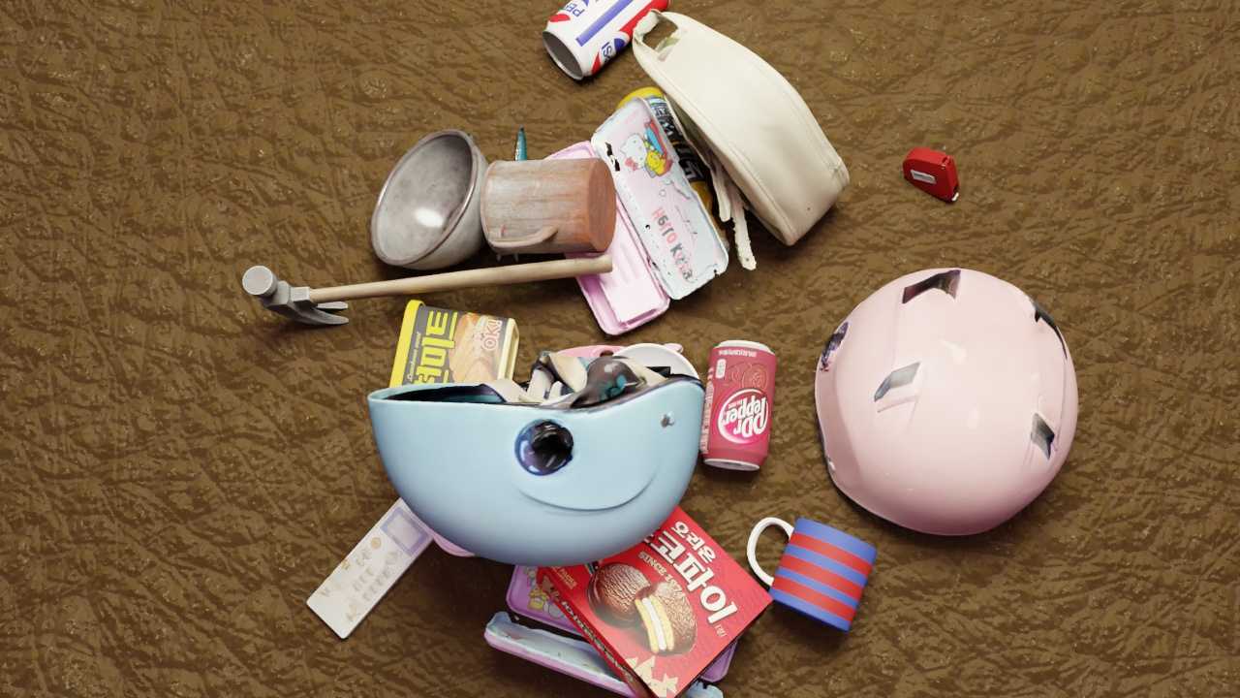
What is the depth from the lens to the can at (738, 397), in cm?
83.7
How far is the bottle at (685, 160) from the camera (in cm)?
89.8
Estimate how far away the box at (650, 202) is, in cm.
88.4
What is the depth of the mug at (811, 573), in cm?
80.3
